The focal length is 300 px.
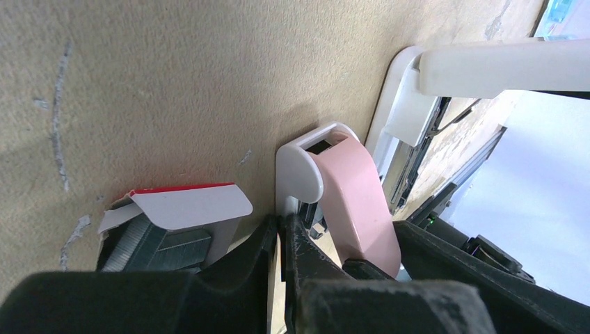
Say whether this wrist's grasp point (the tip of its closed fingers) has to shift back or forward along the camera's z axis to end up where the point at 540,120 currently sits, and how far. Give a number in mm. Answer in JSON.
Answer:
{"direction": "forward", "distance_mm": 380}

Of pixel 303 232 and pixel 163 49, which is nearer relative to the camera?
pixel 163 49

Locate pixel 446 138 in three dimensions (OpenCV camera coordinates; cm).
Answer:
(15.5, -3.4, 31.4)

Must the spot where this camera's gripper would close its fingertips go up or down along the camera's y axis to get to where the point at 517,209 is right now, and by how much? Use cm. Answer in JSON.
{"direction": "down", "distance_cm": 5.9}

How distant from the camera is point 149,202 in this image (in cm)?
7.7

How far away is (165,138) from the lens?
0.085 metres

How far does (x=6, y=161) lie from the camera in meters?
0.062

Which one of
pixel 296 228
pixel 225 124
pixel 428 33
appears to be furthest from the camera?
pixel 428 33

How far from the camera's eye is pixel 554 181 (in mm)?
548

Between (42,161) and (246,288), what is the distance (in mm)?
54

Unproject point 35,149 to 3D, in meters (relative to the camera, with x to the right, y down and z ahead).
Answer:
(-0.057, -0.004, 0.064)

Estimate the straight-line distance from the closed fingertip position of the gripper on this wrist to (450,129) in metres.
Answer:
0.235

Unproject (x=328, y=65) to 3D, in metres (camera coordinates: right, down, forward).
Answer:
(0.011, -0.041, 0.117)

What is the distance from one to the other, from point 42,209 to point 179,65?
0.049 m

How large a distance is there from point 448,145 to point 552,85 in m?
0.245

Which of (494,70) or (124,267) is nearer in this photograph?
(124,267)

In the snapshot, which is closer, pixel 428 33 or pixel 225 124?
pixel 225 124

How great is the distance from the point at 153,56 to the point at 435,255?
4.56 inches

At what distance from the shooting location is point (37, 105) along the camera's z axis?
6.0cm

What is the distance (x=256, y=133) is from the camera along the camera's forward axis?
0.110 meters

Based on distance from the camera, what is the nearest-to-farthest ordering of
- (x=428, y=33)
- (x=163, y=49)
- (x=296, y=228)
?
(x=163, y=49), (x=296, y=228), (x=428, y=33)

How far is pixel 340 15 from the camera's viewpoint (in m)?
0.107

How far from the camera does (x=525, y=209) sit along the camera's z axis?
0.608 meters

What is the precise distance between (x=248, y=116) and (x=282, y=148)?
22 millimetres

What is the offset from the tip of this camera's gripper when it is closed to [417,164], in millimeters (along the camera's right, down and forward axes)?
(77, -28, 26)

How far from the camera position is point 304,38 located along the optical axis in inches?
3.98

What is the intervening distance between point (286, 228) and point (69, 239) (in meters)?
0.070
